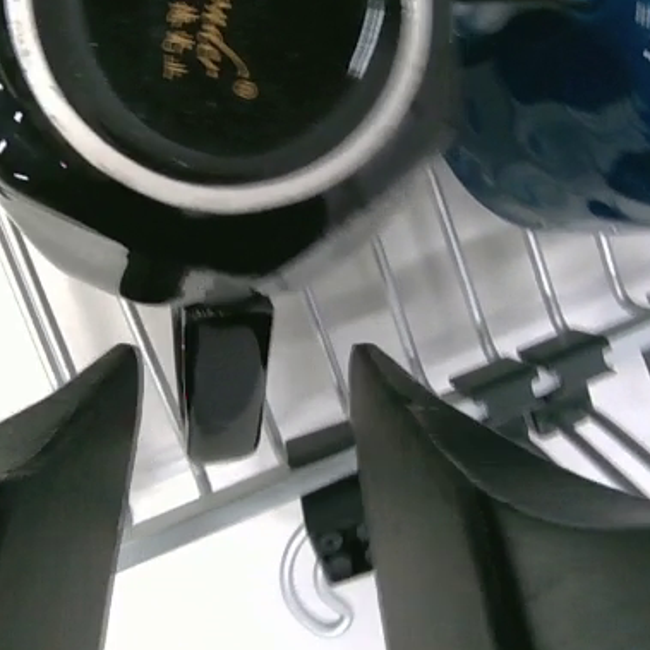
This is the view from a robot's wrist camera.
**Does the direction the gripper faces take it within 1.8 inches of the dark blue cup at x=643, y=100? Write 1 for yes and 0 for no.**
0

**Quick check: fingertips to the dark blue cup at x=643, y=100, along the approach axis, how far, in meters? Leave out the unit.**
0.019

